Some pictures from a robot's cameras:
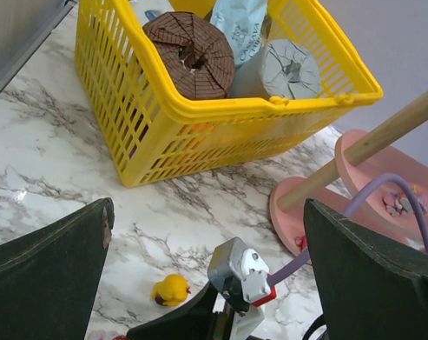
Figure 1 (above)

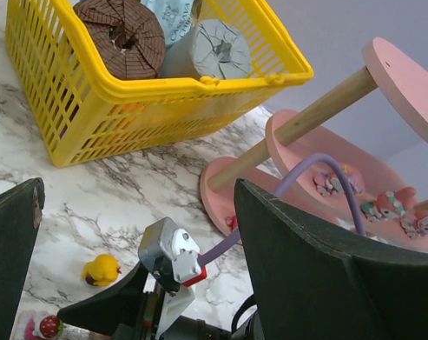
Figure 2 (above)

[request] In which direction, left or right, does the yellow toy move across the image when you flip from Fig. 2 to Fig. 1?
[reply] right
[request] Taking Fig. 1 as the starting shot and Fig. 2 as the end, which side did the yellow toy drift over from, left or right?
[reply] right
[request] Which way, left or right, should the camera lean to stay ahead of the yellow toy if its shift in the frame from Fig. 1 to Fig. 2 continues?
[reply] left
